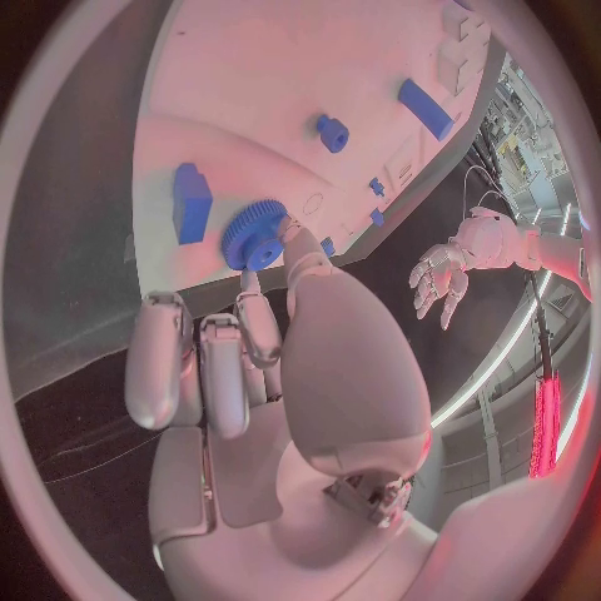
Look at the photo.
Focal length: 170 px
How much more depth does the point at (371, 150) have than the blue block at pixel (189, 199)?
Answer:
With the blue block at pixel (189, 199) set to zero depth, the point at (371, 150) sits at 0.077 m.
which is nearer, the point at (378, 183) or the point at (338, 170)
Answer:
Between the point at (378, 183) and the point at (338, 170), the lens is nearest to the point at (338, 170).
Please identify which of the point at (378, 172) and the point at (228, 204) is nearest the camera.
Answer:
The point at (378, 172) and the point at (228, 204) differ in depth, and the closer of them is the point at (228, 204).
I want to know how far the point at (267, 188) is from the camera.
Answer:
The camera is separated from the point at (267, 188) by 0.108 m.
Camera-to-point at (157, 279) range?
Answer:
The z-distance from the camera to the point at (157, 279) is 0.100 m.
